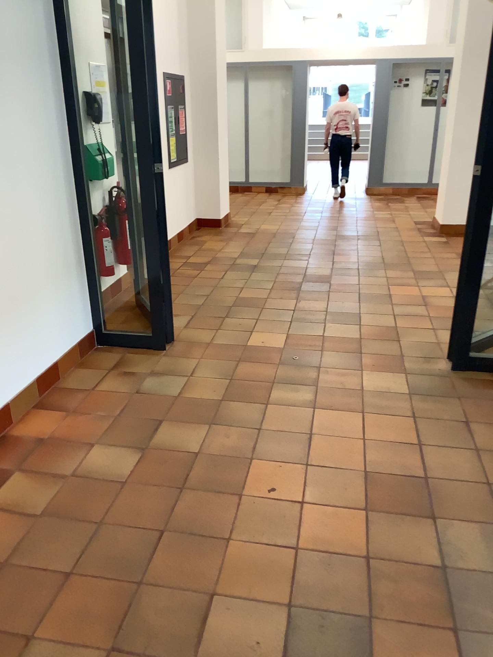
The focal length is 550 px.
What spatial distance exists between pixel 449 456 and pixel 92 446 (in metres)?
1.64

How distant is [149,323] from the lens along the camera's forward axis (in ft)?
12.1

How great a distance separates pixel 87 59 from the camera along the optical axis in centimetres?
406

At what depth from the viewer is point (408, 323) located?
398 centimetres

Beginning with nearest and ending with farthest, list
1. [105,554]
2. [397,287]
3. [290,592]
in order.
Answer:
[290,592] → [105,554] → [397,287]

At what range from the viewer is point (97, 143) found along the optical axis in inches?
167

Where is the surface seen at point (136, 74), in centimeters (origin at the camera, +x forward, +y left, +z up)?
(302, 61, 137)

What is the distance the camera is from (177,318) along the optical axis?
4125 millimetres

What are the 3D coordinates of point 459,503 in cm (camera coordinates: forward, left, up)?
(217, -85, -72)

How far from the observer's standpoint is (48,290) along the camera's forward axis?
3041mm

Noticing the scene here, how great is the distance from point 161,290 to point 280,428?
135 cm

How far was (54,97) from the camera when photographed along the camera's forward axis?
9.80ft

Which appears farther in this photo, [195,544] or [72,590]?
[195,544]

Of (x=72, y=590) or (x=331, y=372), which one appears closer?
(x=72, y=590)

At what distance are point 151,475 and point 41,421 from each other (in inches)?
30.1

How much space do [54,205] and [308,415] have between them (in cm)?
181

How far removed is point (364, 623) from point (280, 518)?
52cm

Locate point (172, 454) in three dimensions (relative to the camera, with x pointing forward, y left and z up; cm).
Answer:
(252, 34, -61)

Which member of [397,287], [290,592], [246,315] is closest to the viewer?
[290,592]

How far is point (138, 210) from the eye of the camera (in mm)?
3287

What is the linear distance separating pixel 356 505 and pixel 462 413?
0.96m

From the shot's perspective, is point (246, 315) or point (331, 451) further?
point (246, 315)

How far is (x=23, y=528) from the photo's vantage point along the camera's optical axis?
2061 millimetres
